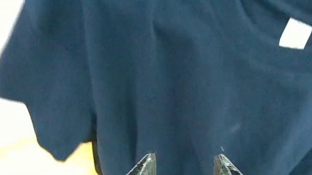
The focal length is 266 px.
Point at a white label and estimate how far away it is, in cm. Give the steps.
Position in the image: (296, 33)
Endpoints: (283, 31), (307, 40)
Size in the image = √((307 − 283)² + (40 − 31)²) = 26 px
True size ≈ 2.3 cm
Depth = focal length × true size / size in the image = 266 × 2.3 / 26 = 23.5 cm
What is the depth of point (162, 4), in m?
0.23
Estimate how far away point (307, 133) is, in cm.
27.5
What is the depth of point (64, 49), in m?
0.28
